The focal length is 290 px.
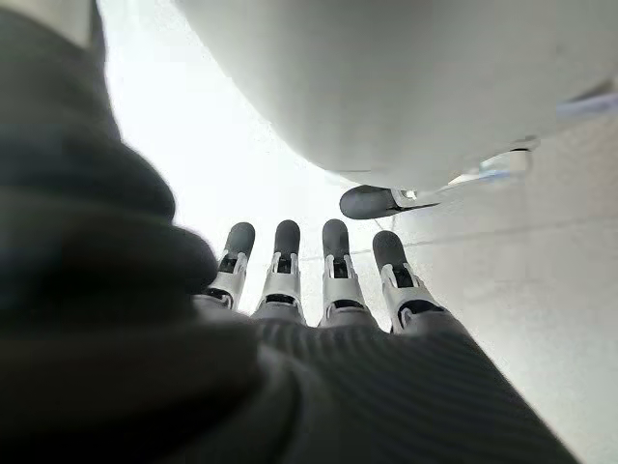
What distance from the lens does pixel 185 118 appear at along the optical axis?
22.30 inches

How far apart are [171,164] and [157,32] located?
0.242 meters

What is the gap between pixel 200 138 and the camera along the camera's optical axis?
0.570 meters

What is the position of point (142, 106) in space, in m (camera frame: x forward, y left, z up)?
(0.575, 0.284, 0.257)

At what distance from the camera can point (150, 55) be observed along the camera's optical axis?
549mm

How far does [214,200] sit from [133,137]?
21.2 centimetres

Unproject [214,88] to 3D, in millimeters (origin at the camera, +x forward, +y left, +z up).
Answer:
(543, 131, 277)

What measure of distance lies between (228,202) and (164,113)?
0.214m

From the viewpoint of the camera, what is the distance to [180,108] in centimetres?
56.4

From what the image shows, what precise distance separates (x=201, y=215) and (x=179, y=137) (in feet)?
0.526

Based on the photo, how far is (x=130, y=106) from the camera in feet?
1.899

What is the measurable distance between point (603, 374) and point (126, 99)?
968 millimetres

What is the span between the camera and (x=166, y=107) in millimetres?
569

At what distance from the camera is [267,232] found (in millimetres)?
591

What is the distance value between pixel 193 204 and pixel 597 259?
0.677 metres

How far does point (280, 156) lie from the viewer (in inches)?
21.61

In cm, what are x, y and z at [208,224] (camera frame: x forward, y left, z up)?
(61.2, 16.2, 2.1)

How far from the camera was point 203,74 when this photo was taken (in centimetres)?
54.2
